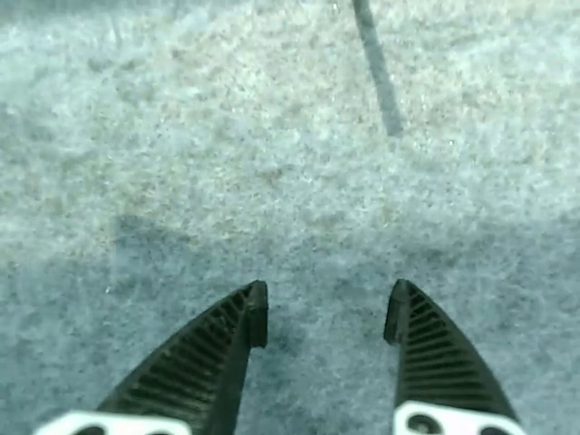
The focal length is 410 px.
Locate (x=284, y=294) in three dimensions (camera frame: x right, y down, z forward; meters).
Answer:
(-0.005, 0.023, 0.125)

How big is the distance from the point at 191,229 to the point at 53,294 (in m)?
0.05

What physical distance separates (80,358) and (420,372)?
100mm

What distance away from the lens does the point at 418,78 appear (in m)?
0.13

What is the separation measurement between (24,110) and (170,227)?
6.1cm

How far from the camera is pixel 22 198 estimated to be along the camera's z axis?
0.419 feet

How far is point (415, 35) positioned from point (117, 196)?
0.353 feet

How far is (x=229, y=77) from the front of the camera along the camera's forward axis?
0.429 ft

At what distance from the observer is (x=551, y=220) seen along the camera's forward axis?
0.413 ft

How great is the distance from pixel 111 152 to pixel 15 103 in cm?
3.6

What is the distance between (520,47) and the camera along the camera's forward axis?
0.433ft

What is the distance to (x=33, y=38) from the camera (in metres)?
0.13

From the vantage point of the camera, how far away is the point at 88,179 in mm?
128

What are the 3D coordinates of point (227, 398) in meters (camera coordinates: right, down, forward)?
(-0.016, 0.039, 0.088)

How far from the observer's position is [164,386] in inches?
3.21

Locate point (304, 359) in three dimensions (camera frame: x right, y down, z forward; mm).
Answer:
(1, 43, 124)

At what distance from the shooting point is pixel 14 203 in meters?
0.13

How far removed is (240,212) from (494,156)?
3.19 inches
